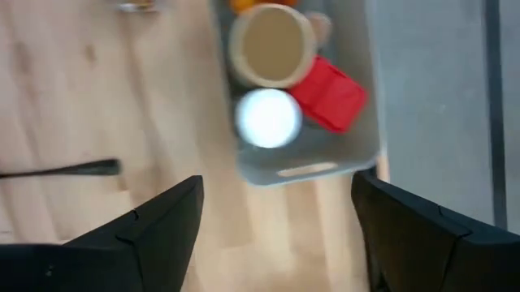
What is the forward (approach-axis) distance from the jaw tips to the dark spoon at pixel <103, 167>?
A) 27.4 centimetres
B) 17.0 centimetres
B
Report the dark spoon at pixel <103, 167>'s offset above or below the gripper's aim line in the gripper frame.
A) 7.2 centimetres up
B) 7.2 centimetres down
B
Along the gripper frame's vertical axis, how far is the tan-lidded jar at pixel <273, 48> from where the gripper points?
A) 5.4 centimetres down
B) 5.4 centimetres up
B
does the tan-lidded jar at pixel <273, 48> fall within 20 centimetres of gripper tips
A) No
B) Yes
B
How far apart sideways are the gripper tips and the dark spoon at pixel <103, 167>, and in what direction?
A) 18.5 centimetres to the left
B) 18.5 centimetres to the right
A
